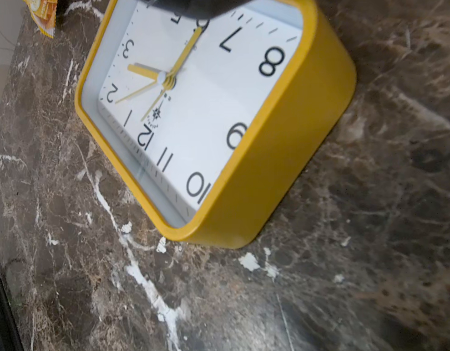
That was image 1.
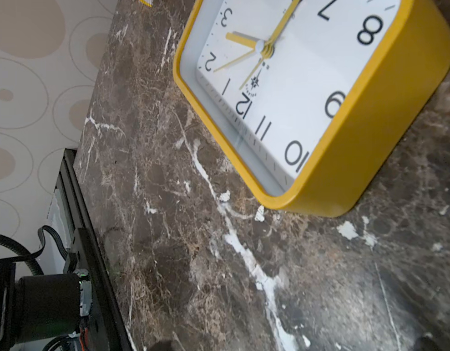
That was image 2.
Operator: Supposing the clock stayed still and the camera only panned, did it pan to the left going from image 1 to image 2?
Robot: yes
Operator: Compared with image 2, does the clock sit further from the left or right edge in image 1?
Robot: right
